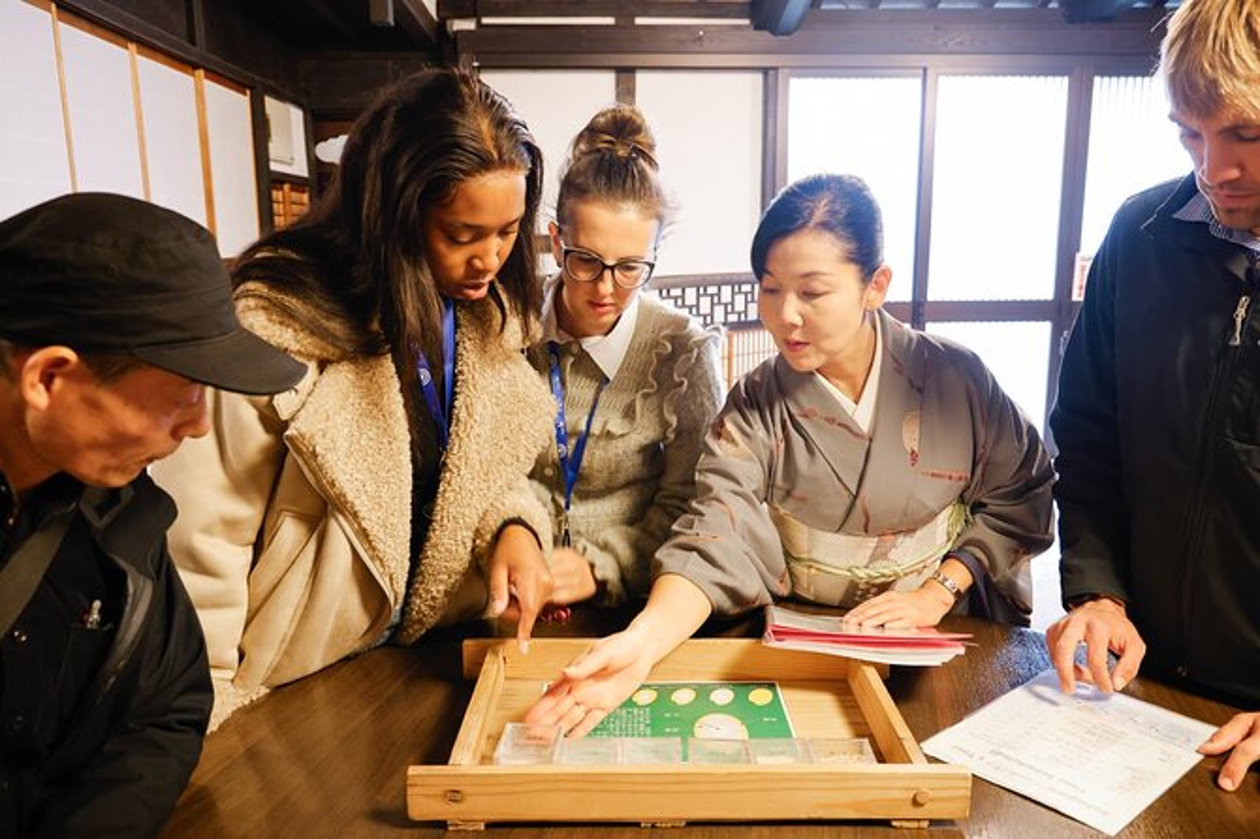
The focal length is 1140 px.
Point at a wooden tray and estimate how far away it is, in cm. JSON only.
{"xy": [689, 785], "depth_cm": 99.0}
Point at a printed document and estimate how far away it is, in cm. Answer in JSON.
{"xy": [1074, 749], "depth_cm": 110.1}
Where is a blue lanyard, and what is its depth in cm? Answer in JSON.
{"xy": [563, 437], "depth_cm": 151.4}
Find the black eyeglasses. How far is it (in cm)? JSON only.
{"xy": [597, 268], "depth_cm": 148.4}
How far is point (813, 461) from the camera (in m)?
1.433
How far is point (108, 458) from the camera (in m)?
0.927
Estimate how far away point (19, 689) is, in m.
0.929
